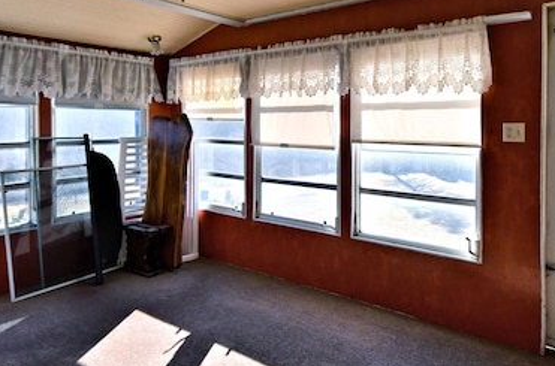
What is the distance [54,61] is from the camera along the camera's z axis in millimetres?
3790

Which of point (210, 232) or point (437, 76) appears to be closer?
point (437, 76)

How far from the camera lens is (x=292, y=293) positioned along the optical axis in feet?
12.4

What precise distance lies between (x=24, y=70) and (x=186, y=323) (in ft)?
8.60

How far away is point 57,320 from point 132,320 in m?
0.57

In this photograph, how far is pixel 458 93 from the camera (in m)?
2.83

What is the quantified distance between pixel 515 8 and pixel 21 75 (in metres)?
3.97

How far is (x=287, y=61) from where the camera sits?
367 centimetres

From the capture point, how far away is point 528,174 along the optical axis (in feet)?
8.92

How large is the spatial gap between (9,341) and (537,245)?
3.58 meters

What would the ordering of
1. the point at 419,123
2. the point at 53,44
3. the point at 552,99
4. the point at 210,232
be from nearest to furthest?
the point at 552,99, the point at 419,123, the point at 53,44, the point at 210,232

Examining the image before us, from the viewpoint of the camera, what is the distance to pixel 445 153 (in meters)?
3.05

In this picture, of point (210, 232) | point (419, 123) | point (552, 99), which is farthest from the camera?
point (210, 232)

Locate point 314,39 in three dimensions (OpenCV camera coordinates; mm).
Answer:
(331, -1275, 3533)

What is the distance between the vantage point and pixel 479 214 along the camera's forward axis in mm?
2927

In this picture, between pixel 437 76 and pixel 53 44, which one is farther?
pixel 53 44

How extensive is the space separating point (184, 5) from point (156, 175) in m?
1.89

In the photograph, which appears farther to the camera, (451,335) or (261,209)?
(261,209)

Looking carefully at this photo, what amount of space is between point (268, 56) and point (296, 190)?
4.29 feet

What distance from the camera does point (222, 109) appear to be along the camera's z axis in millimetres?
4431

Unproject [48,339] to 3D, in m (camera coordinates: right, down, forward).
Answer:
(-1.57, 1.06, 2.98)

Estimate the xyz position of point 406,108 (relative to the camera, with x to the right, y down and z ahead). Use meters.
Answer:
(0.99, -0.59, 3.14)

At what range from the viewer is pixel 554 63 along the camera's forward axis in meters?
2.57
